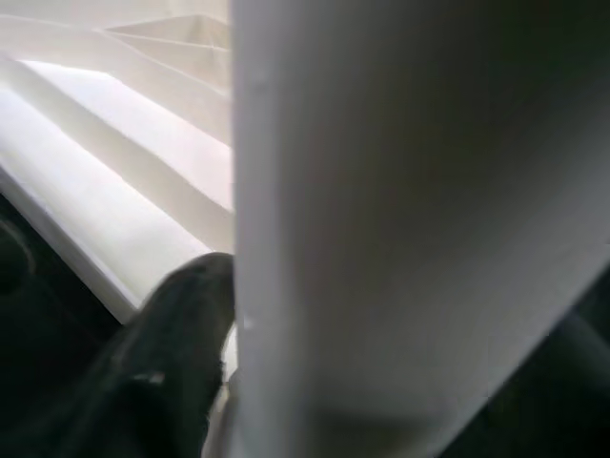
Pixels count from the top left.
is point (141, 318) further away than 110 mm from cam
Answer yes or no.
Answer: no
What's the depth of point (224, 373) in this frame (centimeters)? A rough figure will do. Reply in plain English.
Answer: Point (224, 373) lies at roughly 7 cm from the camera.
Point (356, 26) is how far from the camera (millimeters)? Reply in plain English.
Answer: The camera is separated from point (356, 26) by 97 mm.
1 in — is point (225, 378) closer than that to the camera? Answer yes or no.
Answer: no
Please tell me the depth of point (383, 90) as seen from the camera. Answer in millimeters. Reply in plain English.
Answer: From where the picture was taken, point (383, 90) is about 99 mm away.
